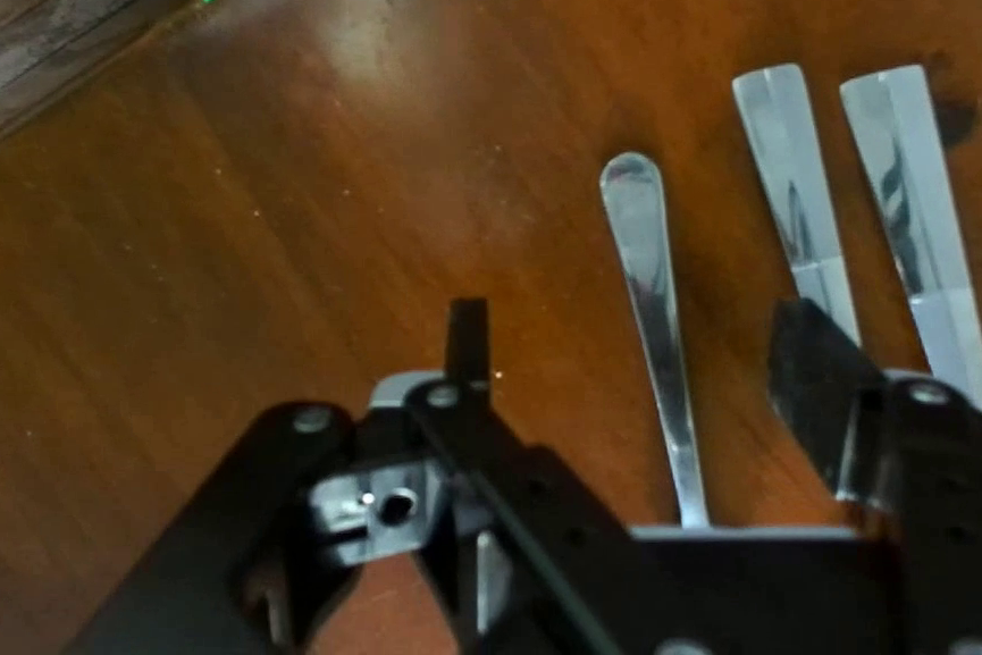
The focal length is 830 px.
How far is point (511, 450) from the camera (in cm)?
10.2
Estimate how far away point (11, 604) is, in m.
0.19
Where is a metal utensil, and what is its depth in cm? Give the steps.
Position in the image: (887, 97)
Opposite edges: (893, 255), (961, 236)
Size in the image = √((961 - 893)² + (255 - 236)²) = 71 px
Physical size ≈ 1.5 cm
Distance from the camera = focal length × physical size / size in the image = 830 × 1.5 / 71 = 17.5 cm
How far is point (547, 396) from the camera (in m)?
0.19
